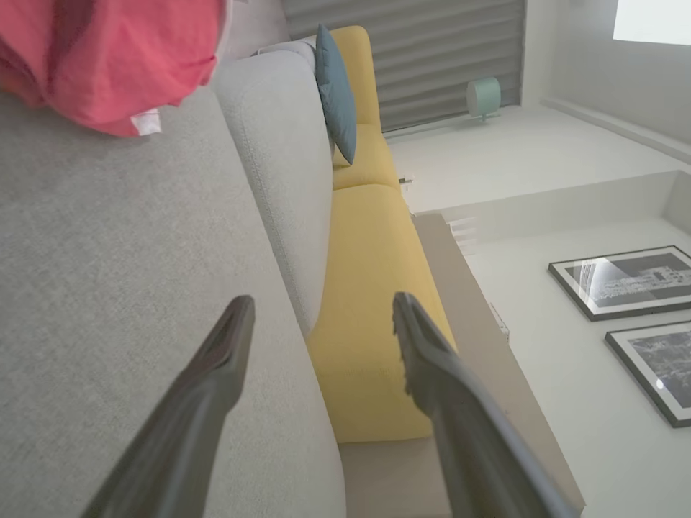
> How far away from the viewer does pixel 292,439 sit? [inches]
15.0 in
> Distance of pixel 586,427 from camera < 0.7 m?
no
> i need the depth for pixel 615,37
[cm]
259.6 cm
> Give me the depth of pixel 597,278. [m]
1.717 m
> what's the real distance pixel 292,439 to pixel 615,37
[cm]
346.8 cm
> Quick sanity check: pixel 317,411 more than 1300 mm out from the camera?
no
